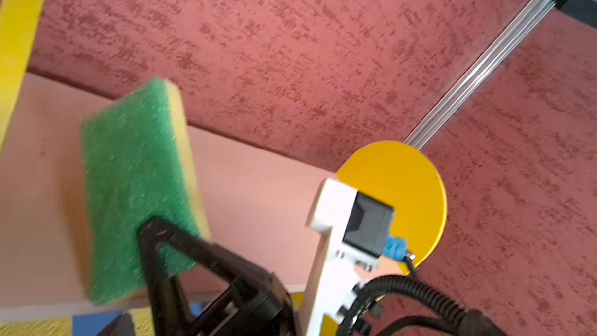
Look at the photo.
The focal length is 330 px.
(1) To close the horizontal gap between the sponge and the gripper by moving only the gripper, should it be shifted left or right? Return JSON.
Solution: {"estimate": "left"}
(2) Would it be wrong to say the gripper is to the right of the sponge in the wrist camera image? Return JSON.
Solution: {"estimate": "no"}
